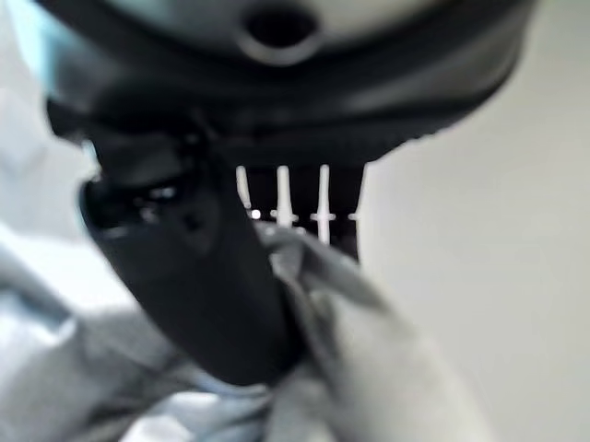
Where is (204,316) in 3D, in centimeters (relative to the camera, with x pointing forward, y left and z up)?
(6.7, 2.2, -2.1)

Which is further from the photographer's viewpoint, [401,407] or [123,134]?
[401,407]

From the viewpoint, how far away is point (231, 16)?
0.128 feet

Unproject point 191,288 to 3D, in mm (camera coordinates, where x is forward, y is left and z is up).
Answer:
(62, 23, -13)

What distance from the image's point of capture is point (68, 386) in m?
0.106

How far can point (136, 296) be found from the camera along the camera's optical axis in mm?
64

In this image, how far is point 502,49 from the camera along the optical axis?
0.050 metres

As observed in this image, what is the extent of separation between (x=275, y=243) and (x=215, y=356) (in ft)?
0.131

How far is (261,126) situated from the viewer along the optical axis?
0.184 feet

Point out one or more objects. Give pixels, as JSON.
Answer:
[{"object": "bunched cloth", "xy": [369, 351]}]

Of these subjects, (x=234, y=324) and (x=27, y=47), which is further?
(x=234, y=324)

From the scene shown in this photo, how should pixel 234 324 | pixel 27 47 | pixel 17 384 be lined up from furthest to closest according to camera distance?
pixel 17 384 > pixel 234 324 > pixel 27 47

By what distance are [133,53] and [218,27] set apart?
0.047ft

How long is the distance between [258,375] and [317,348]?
0.020 m

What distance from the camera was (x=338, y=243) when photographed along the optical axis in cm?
12.3

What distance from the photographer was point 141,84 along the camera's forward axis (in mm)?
47

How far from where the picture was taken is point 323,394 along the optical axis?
0.261 ft

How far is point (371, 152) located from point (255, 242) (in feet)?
0.118
